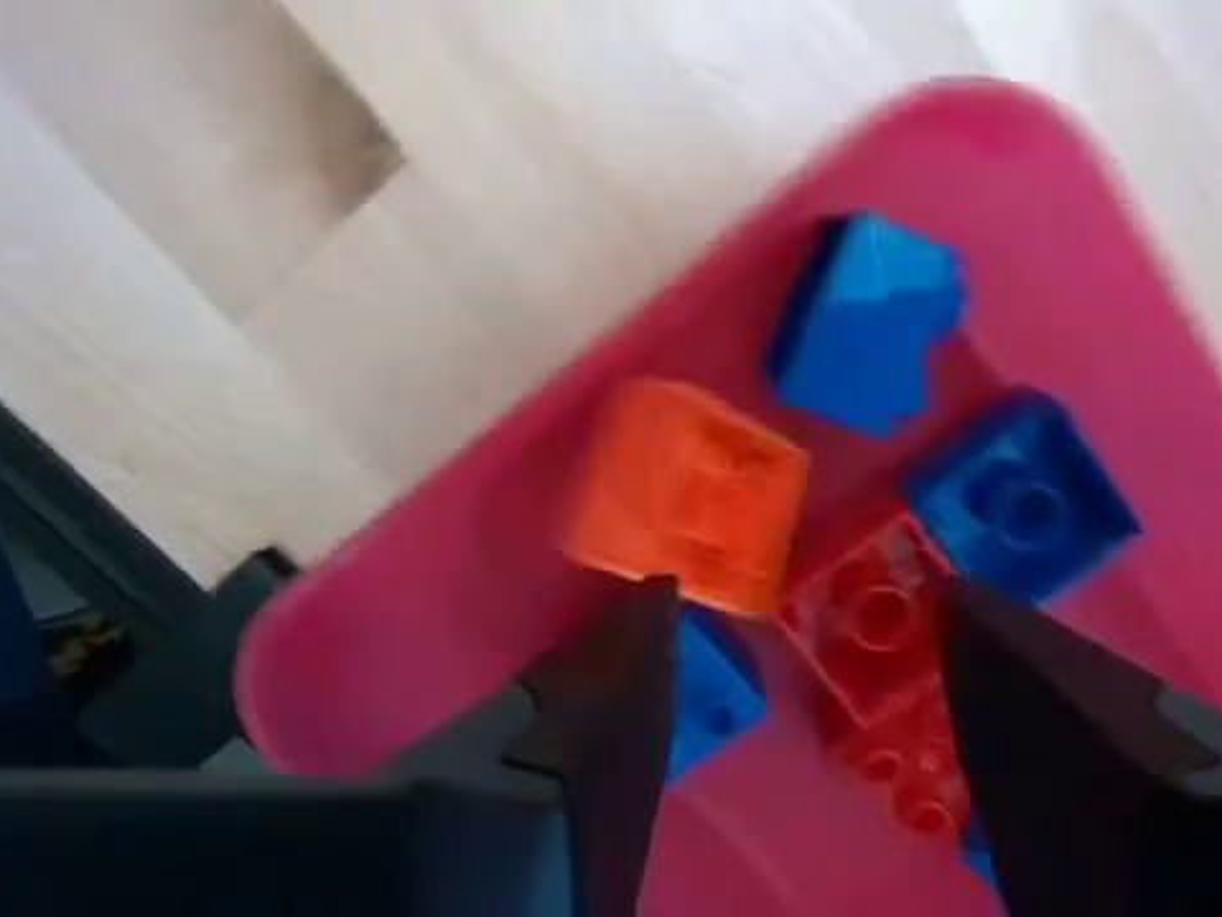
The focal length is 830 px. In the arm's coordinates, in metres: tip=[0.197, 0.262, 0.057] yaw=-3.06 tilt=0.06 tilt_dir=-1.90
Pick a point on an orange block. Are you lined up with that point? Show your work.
Orange block: at (686, 497)
Going straight down, the gripper lands at: (776, 465)
Error right in the image: about -0.018 m
Error up in the image: about 0.006 m (measured in the arm's xy plane; from this camera angle, the point appears below the landing spot)
Image right, in the arm's axes = (cos(yaw), sin(yaw)) = (cos(-3.06), sin(-3.06)) = (-0.997, -0.082)
Image up, in the arm's axes = (-sin(yaw), cos(yaw)) = (0.082, -0.997)
Move = error right * image right + error up * image up = -0.018 * (-0.997, -0.082) + 0.006 * (0.082, -0.997) = (0.018, -0.005) m
Goal = tip + move = (0.197, 0.262) + (0.018, -0.005) = (0.215, 0.257) m
Length of the move = sqrt(0.018^2 + (-0.005)^2) = 0.019 m
Lined up (within 0.02 m)? 0.019 < 0.02, so yes
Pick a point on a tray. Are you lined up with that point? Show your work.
Tray: at (1187, 436)
Going straight down, the gripper lands at: (776, 465)
Error right in the image: about 0.085 m
Error up in the image: about 0.005 m
Image right, in the arm's axes = (cos(yaw), sin(yaw)) = (cos(-3.06), sin(-3.06)) = (-0.997, -0.082)
Image up, in the arm's axes = (-sin(yaw), cos(yaw)) = (0.082, -0.997)
Move = error right * image right + error up * image up = 0.085 * (-0.997, -0.082) + 0.005 * (0.082, -0.997) = (-0.084, -0.012) m
Goal = tip + move = (0.197, 0.262) + (-0.084, -0.012) = (0.113, 0.250) m
Length of the move = sqrt((-0.084)^2 + (-0.012)^2) = 0.085 m
Lined up (within 0.02 m)? 0.085 >= 0.02, so no
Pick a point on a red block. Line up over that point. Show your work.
Red block: at (874, 625)
Going straight down, the gripper lands at: (776, 465)
Error right in the image: about 0.018 m
Error up in the image: about -0.028 m
Image right, in the arm's axes = (cos(yaw), sin(yaw)) = (cos(-3.06), sin(-3.06)) = (-0.997, -0.082)
Image up, in the arm's axes = (-sin(yaw), cos(yaw)) = (0.082, -0.997)
Move = error right * image right + error up * image up = 0.018 * (-0.997, -0.082) + (-0.028) * (0.082, -0.997) = (-0.020, 0.026) m
Goal = tip + move = (0.197, 0.262) + (-0.020, 0.026) = (0.177, 0.288) m
Length of the move = sqrt((-0.020)^2 + 0.026^2) = 0.033 m
Lined up already (within 0.02 m)? 0.033 >= 0.02, so no
